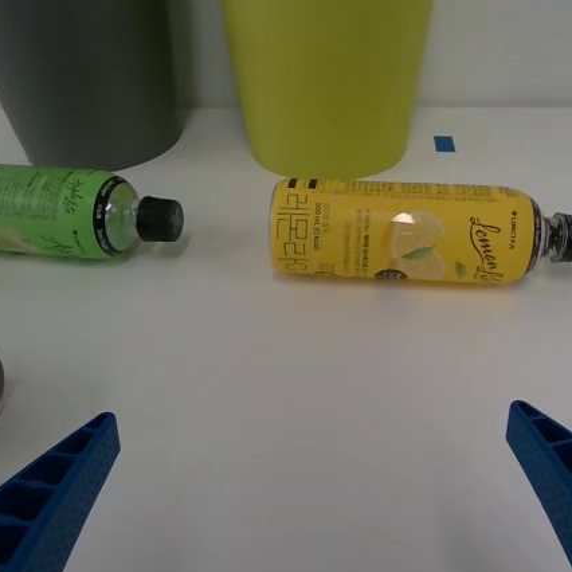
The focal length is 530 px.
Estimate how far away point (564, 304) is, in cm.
34.1
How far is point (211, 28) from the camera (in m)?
0.57
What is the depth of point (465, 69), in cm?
59.5
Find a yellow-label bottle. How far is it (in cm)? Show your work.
Position in the image: (403, 231)
Edges: (432, 280), (436, 184)
Apparent size = sqrt((436 - 432)^2 + (280 - 184)^2) = 96 px
Physical size: about 6.1 cm
Depth = focal length * physical size / apparent size = 530 * 6.1 / 96 = 33.7 cm
